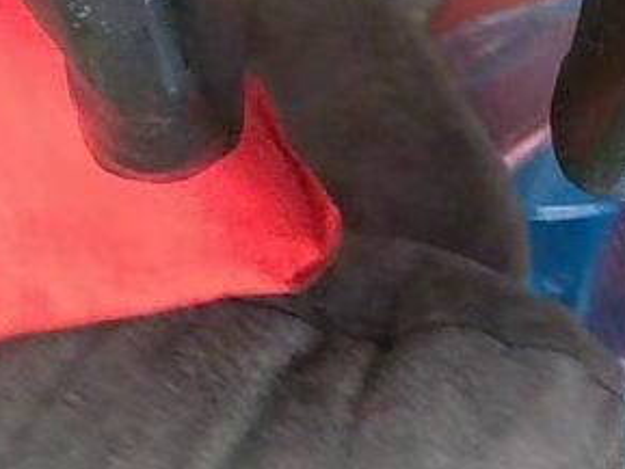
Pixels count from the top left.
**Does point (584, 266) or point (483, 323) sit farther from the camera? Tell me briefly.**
Point (584, 266), I'd say.

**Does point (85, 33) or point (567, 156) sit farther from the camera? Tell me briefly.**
Point (567, 156), I'd say.

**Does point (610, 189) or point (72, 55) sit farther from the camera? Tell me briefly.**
Point (610, 189), I'd say.

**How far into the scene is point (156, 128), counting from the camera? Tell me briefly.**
Approximately 0.081 meters.

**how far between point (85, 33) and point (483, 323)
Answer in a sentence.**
I'd say 0.126 meters.

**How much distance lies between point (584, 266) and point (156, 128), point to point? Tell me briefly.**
approx 0.582 meters

